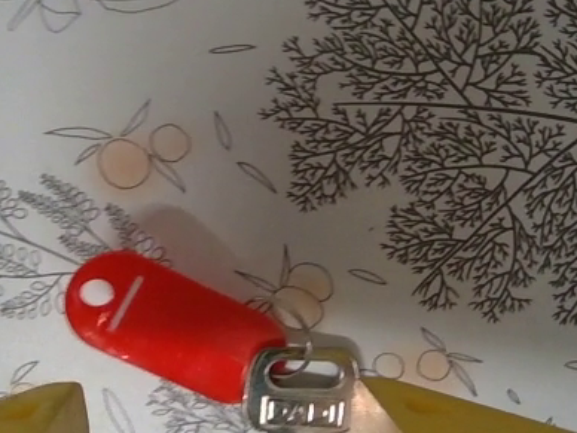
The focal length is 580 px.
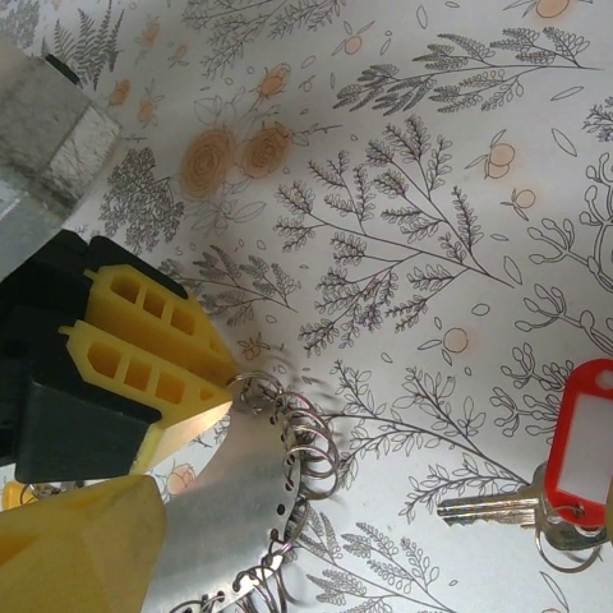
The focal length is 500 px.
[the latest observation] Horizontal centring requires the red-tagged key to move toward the left.
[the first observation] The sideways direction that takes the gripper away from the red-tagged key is right.
